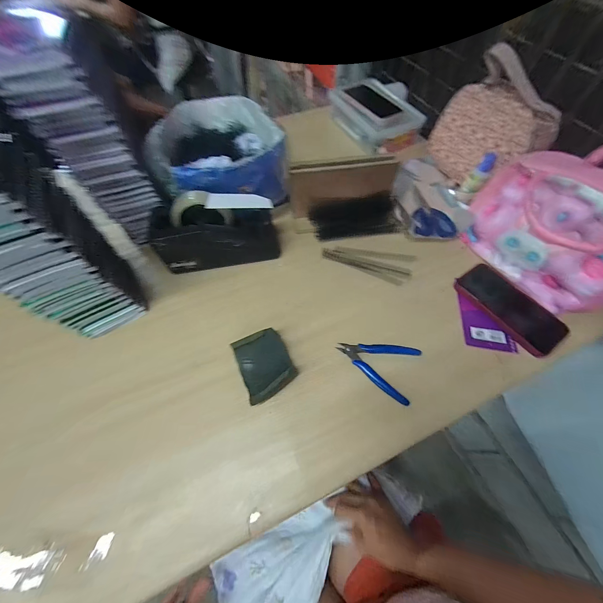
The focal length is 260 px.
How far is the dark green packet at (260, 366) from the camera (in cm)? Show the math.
Edges: (250, 335), (276, 394)
Actual size parallel to the image plane ≈ 9.5 cm
Apparent size = √((276 − 250)² + (394 − 335)²) = 64 px
Distance from the camera = focal length × actual size ÷ apparent size = 260 × 9.5 ÷ 64 = 38.6 cm
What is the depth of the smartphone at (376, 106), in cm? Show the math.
Edges: (343, 88), (390, 123)
Actual size parallel to the image plane ≈ 14.6 cm
Apparent size = √((390 − 343)² + (123 − 88)²) = 59 px
Distance from the camera = focal length × actual size ÷ apparent size = 260 × 14.6 ÷ 59 = 64.3 cm
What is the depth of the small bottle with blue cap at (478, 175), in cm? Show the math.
Edges: (496, 154), (464, 193)
Actual size parallel to the image plane ≈ 10.0 cm
Apparent size = √((496 − 464)² + (193 − 154)²) = 50 px
Distance from the camera = focal length × actual size ÷ apparent size = 260 × 10.0 ÷ 50 = 52.0 cm
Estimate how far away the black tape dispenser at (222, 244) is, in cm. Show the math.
Edges: (148, 239), (279, 236)
Actual size parallel to the image plane ≈ 22.5 cm
Apparent size = √((279 − 148)² + (239 − 236)²) = 131 px
Distance from the camera = focal length × actual size ÷ apparent size = 260 × 22.5 ÷ 131 = 44.7 cm
